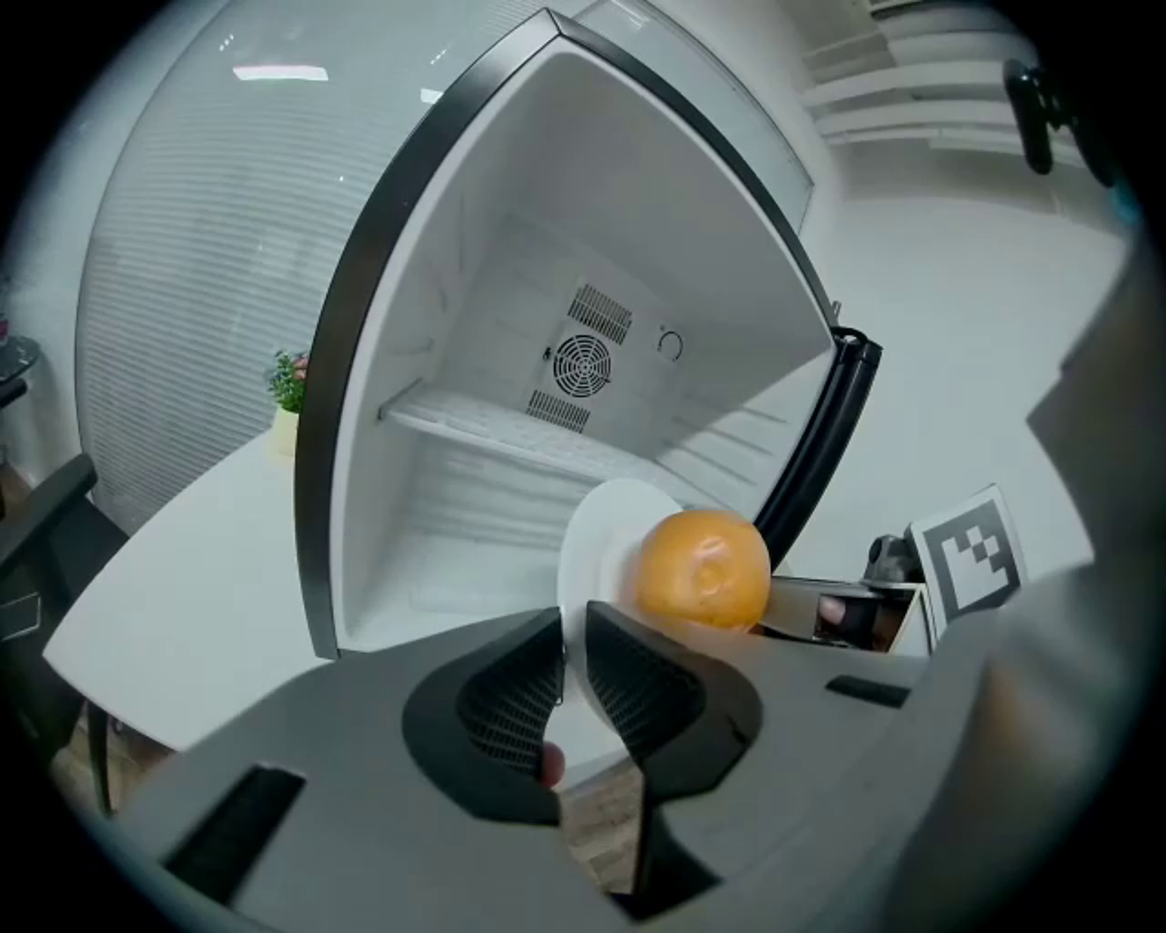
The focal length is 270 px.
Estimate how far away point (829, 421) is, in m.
0.25
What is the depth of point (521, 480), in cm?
38.4
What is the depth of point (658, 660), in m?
0.07
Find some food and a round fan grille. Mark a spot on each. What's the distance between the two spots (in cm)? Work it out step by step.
Food: at (702, 569), depth ≈ 11.3 cm
Round fan grille: at (580, 358), depth ≈ 33.2 cm
Gap in the image plane ≈ 19.2 cm
Depth gap = 33.2 - 11.3 = 21.9 cm
Total distance = √(gap in the image plane² + depth gap²) = √(19.2² + 21.9²) = 29.1 cm
